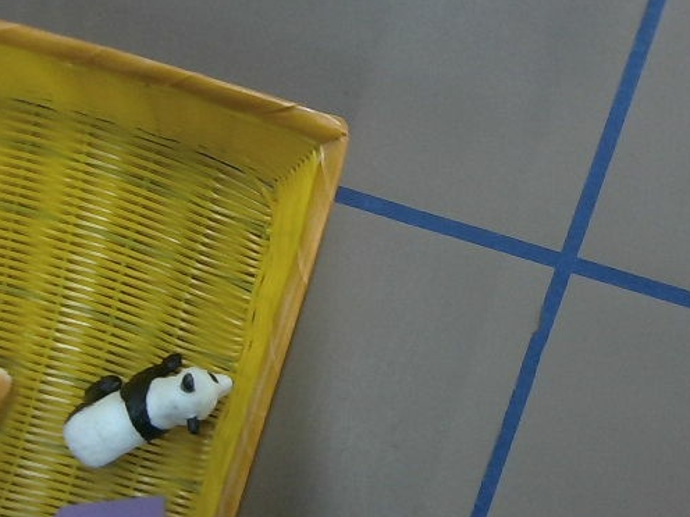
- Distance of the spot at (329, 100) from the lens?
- It's about 37.3 cm away.
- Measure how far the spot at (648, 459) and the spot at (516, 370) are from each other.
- Approximately 10.1 cm.
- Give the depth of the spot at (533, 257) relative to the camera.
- I'd estimate 38.0 cm.
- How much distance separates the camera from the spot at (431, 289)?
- I'd estimate 38.4 cm.
